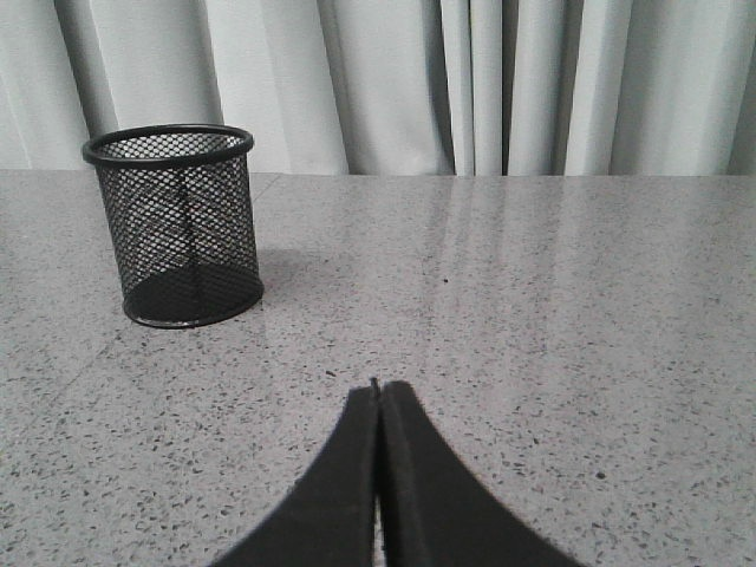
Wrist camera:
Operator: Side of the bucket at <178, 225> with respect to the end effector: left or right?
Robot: left
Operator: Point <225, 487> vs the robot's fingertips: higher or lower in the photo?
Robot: lower
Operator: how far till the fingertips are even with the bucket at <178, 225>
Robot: 19.3 centimeters
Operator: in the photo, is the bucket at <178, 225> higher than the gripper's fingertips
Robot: yes
